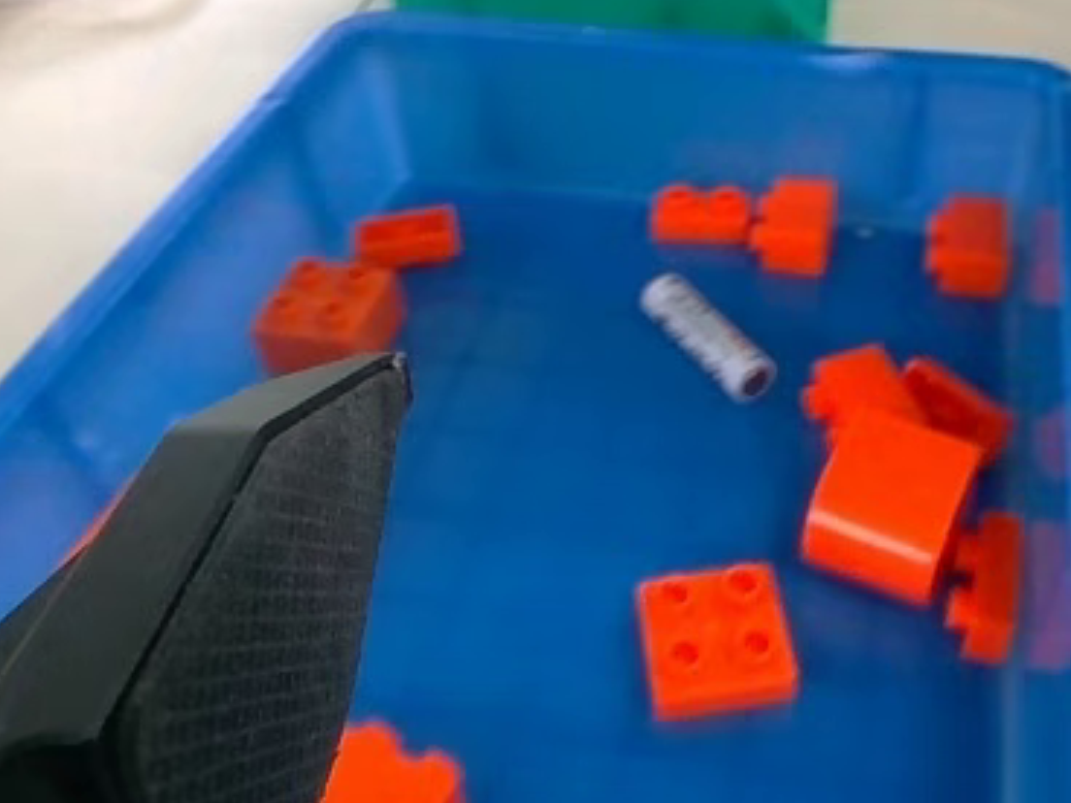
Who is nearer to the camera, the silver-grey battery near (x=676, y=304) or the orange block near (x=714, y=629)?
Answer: The orange block.
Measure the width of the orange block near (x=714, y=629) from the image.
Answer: 0.030m.
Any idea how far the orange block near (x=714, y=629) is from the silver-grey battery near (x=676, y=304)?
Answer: 0.103m.
